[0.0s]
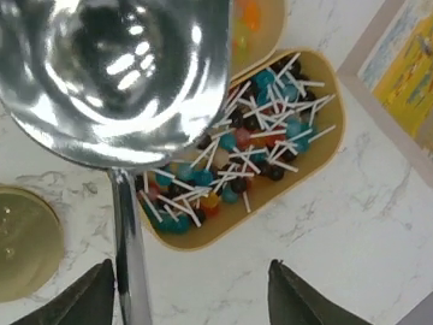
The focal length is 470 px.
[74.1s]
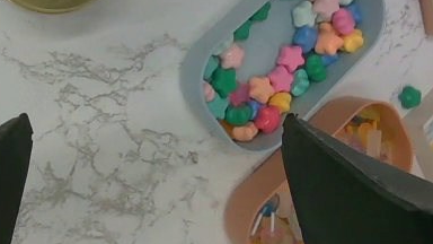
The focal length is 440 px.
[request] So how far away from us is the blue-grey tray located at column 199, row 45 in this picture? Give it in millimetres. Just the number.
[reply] 343
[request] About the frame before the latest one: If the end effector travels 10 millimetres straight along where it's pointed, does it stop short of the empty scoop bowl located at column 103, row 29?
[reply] Yes.
